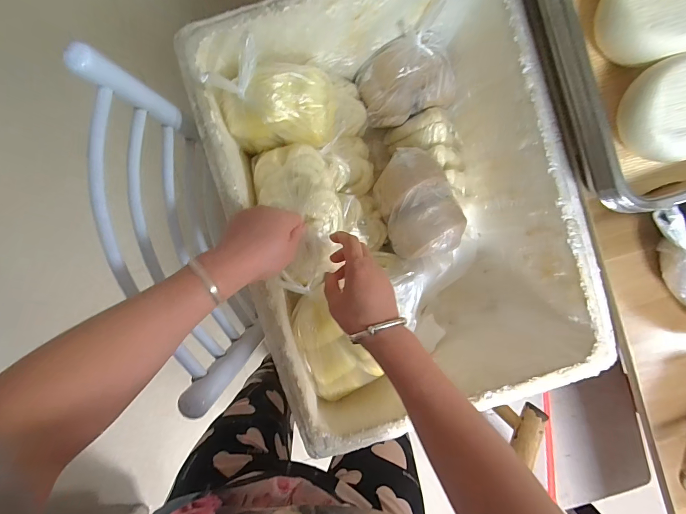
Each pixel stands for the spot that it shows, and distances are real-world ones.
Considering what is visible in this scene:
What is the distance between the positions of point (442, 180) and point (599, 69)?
233 millimetres

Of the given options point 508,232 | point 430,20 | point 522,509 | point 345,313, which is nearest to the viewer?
point 522,509

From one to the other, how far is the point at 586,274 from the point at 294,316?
15.51 inches

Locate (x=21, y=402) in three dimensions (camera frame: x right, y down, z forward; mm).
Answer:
(-204, 92, 221)

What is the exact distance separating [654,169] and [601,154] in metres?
0.089

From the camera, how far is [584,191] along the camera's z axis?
1.468 ft

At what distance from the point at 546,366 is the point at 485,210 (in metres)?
0.300

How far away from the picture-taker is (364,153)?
0.642m

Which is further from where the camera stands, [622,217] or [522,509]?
[622,217]

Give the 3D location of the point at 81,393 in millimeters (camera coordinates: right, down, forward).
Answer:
(-181, 95, 242)

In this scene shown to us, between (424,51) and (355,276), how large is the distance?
1.342 ft

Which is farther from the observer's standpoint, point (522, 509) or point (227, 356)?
point (227, 356)

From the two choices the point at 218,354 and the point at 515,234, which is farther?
the point at 515,234

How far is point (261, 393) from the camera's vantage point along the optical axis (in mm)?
695

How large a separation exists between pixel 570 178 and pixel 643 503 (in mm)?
752

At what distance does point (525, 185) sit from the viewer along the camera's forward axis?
506mm

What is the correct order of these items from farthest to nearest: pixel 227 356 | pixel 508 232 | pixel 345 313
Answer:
pixel 508 232 → pixel 227 356 → pixel 345 313

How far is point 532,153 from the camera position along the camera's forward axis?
0.472 meters

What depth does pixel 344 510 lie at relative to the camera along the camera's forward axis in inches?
7.97

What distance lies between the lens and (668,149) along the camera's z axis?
358 mm

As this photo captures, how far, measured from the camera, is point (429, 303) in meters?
0.670

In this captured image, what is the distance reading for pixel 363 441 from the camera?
0.465 m

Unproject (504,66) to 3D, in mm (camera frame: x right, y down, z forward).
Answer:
(218, -257, 471)
